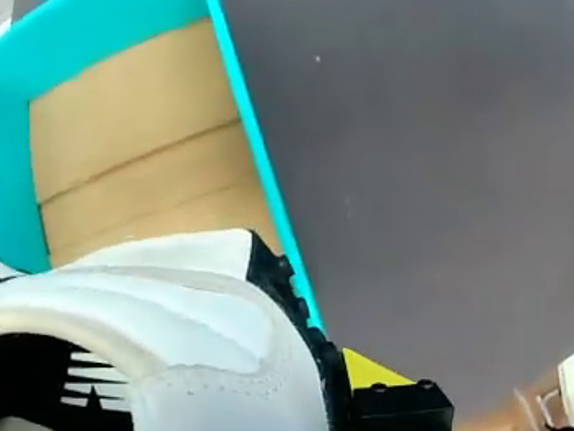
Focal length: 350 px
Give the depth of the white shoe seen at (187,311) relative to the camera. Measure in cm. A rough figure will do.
7 centimeters.
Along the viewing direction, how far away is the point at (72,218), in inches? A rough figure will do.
14 inches.
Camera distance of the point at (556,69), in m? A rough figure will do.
0.36 meters.
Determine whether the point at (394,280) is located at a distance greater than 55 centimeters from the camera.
No.
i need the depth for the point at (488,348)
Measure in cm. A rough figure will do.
36 centimeters.
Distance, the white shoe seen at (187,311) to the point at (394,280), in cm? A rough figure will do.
32 centimeters.
